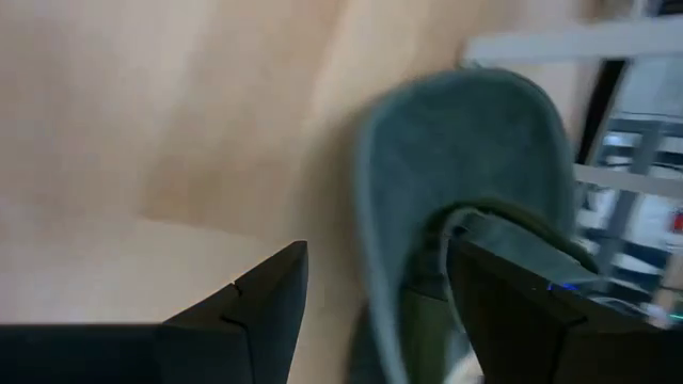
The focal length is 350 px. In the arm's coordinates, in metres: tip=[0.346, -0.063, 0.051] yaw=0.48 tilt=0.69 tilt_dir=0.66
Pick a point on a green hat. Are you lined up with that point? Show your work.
Green hat: pixel (463, 203)
Going straight down, the gripper lands at: (279, 209)
Offset right in the image ~ 0.115 m
Offset up in the image ~ -0.013 m
Image right, in the arm's axes = (cos(yaw), sin(yaw)) = (cos(0.48), sin(0.48)) = (0.887, 0.462)
Image up, in the arm's axes = (-sin(yaw), cos(yaw)) = (-0.462, 0.887)
Move = offset right * image right + offset up * image up = 0.115 * (0.887, 0.462) + (-0.013) * (-0.462, 0.887) = (0.108, 0.042) m
New position = tip + move = (0.346, -0.063) + (0.108, 0.042) = (0.454, -0.021) m
Distance to move = sqrt(0.108**2 + 0.042**2) = 0.116 m
Lined up (within 0.02 m)? 0.116 >= 0.02, so no
